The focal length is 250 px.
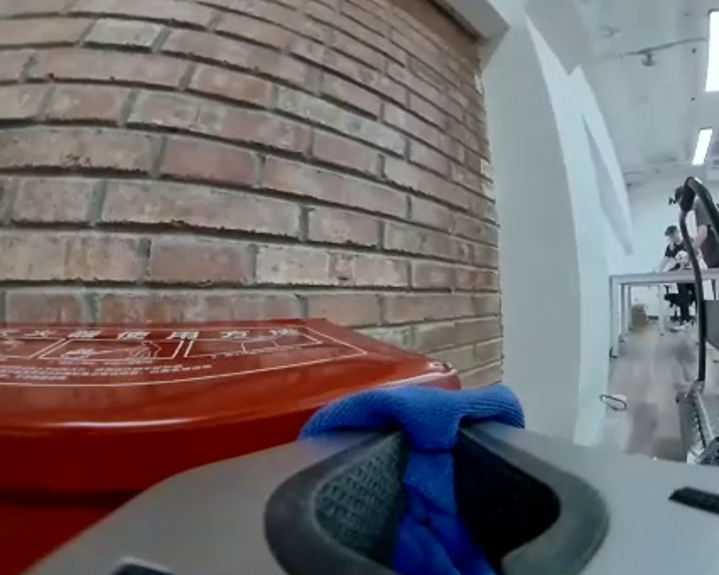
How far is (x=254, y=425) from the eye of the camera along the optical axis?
103 mm

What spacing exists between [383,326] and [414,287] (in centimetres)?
9.2

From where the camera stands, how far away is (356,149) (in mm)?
395

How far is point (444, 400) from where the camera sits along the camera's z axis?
91 millimetres

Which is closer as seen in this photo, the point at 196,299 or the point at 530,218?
the point at 196,299

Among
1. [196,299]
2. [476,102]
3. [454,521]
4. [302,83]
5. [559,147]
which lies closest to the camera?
[454,521]

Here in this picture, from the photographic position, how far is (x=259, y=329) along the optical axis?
0.716 feet

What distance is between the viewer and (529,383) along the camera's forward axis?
1.663ft

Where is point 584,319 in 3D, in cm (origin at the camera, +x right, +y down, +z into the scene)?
(49.9, 7.1, 42.5)

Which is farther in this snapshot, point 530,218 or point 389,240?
point 530,218

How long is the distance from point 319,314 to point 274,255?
0.097 metres

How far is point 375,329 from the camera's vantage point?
0.396 metres

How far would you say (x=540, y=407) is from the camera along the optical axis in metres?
0.474

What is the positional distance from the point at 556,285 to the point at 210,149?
26.51 inches

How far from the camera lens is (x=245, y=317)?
0.308 meters

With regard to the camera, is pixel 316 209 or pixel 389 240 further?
pixel 389 240

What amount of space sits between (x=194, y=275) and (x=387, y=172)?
1.074 feet

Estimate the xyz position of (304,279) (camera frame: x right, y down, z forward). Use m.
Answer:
(-0.073, -0.011, 0.346)

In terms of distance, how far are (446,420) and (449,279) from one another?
43.2 centimetres

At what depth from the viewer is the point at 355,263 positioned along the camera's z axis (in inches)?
15.16

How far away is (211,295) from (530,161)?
0.719 metres

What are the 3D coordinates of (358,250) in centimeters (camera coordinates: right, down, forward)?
(-0.2, -5.6, 38.9)

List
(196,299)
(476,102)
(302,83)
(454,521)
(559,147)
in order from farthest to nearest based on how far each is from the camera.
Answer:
(476,102) > (559,147) > (302,83) > (196,299) > (454,521)
